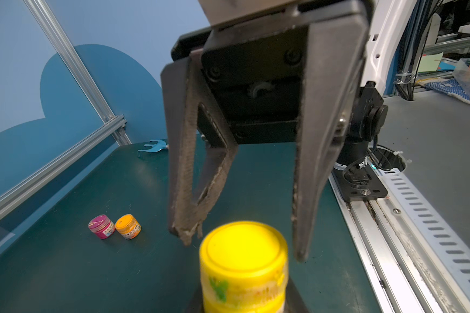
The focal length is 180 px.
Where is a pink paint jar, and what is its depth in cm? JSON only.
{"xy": [101, 226], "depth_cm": 34.4}
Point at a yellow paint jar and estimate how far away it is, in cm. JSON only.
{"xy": [243, 250], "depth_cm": 6.8}
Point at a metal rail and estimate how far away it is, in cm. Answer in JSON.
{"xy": [52, 168], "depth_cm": 46.2}
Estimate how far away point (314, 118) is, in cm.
7.3
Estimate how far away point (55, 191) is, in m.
0.483
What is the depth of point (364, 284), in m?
0.226
